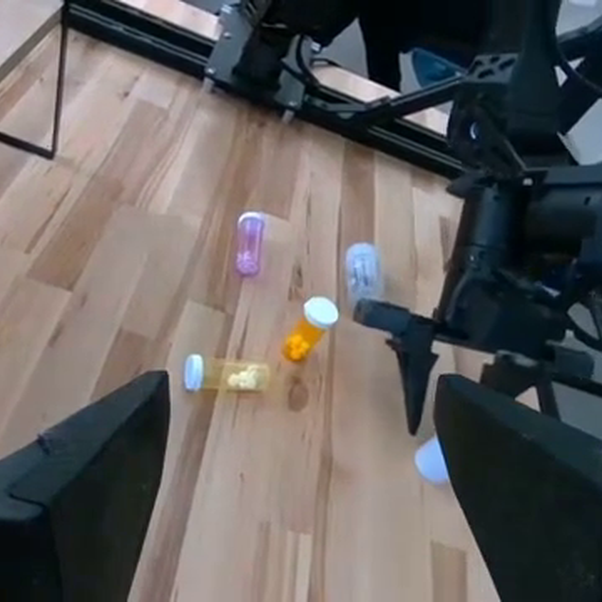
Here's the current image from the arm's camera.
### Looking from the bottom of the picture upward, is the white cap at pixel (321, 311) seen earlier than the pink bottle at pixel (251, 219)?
Yes.

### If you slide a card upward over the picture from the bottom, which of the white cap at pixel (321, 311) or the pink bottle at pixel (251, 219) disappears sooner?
The white cap.

